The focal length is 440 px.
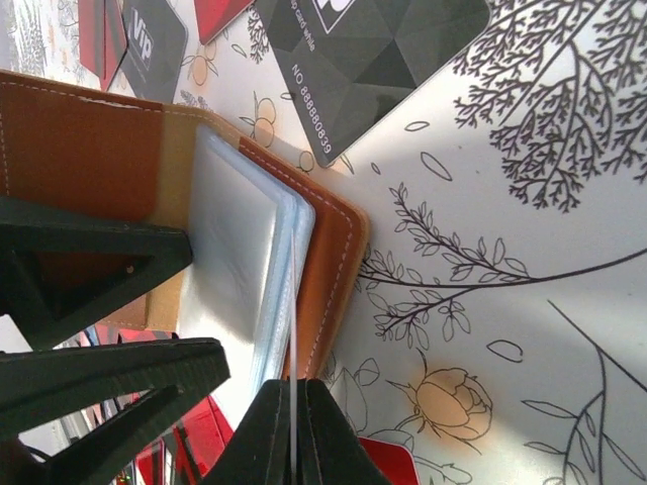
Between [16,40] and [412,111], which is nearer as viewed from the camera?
[412,111]

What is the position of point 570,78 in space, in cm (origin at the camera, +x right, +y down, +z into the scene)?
(3.9, -2.6, 7.1)

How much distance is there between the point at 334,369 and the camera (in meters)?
0.127

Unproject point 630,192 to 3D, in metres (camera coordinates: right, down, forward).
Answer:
(0.046, -0.007, 0.068)

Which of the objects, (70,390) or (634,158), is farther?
(70,390)

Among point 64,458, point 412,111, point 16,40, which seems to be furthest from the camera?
point 16,40

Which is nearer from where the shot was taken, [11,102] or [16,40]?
[11,102]

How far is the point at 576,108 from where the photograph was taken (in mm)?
71

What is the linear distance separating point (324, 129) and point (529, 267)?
6.0 cm

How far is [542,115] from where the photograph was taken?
0.247 feet

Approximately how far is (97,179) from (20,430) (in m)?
0.088

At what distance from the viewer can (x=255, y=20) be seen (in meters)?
0.130

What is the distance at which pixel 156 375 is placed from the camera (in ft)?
0.369

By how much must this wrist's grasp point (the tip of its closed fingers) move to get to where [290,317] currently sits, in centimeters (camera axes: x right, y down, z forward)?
(-0.4, -1.3, 2.9)

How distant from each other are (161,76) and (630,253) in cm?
18.1

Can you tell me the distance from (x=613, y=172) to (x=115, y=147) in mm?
141

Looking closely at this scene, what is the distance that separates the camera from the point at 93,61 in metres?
0.253

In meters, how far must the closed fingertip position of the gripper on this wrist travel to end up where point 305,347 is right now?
0.030

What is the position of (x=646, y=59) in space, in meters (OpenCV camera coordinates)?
(0.045, -0.026, 0.064)

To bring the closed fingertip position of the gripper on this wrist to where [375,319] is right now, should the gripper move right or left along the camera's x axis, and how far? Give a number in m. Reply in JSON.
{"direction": "right", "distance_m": 0.018}

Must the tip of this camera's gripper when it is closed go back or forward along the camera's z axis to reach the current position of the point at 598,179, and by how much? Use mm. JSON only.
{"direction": "back", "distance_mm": 24}

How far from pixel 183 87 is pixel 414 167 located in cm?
11.7

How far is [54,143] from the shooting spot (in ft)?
0.463

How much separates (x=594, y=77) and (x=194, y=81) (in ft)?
0.447

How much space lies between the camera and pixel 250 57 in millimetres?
134

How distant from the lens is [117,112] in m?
0.142

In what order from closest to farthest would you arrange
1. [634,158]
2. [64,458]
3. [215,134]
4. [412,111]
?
[634,158]
[412,111]
[64,458]
[215,134]
